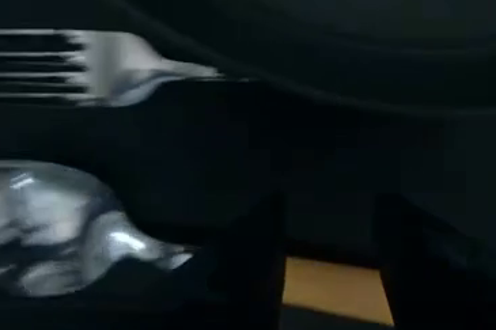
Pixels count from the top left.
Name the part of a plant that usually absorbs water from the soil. The roots
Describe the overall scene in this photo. The view is dim and slightly blurry, with a shiny metal fork at the upper left and a shiny, rounded metal utensil that looks like a spoon below it. The surroundings are mostly black, with the curved edge of a dark object at the upper right. Dark gripper fingers reach in from the bottom, with a patch of tan surface showing between them.
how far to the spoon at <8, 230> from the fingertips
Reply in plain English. 9.9 cm away.
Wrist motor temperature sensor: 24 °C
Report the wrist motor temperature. The wrist motor temperature is 24 °C.
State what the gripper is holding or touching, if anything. Nothing that can be clearly seen
